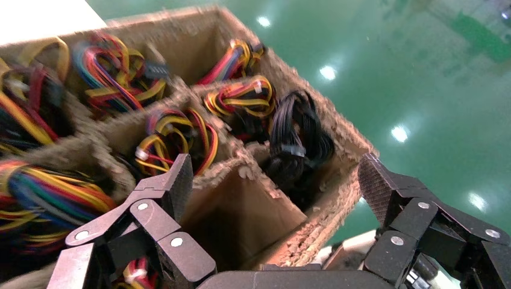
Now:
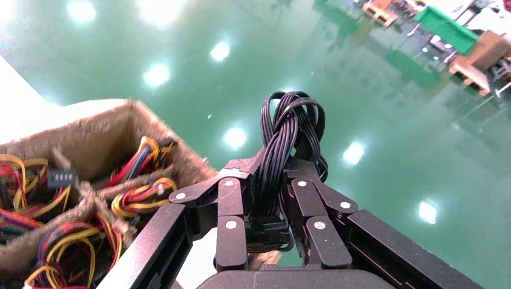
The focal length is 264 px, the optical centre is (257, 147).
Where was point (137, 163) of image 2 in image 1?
[229, 66]
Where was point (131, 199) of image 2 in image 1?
[228, 95]
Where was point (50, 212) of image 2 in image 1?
[148, 100]
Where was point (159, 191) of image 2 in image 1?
[257, 89]
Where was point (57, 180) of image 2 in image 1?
[154, 72]
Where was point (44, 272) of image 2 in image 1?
[154, 143]
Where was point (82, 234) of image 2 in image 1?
[183, 120]
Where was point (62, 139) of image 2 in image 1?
[157, 34]
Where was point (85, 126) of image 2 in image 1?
[177, 24]
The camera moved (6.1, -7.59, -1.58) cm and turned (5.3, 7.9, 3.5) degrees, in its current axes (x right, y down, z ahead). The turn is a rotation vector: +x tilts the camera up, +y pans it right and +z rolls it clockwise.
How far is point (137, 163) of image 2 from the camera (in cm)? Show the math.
In image 1: (229, 66)
Lens distortion: small
Without the rotation = (229, 66) rotated by (-5.3, -7.9, -3.5) degrees = (188, 93)
Shift in y = 93 - 163 = -70 px
Pixels from centre = 93 - 147 = -54 px
Depth = (focal length * move down - pixels from centre * move ahead) / shift = (264 * (-7.59) - (-54) * (-1.58)) / (-70) = (-2003.76 - 85.32) / (-70) = -2089.08 / (-70) = 29.8 cm
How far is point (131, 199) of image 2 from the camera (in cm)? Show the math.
In image 1: (228, 95)
Lens distortion: small
Without the rotation = (228, 95) rotated by (-5.3, -7.9, -3.5) degrees = (189, 122)
Shift in y = 122 - 199 = -77 px
Pixels from centre = 122 - 147 = -25 px
Depth = (focal length * move down - pixels from centre * move ahead) / shift = (264 * (-7.59) - (-25) * (-1.58)) / (-77) = (-2003.76 - 39.5) / (-77) = -2043.26 / (-77) = 26.5 cm
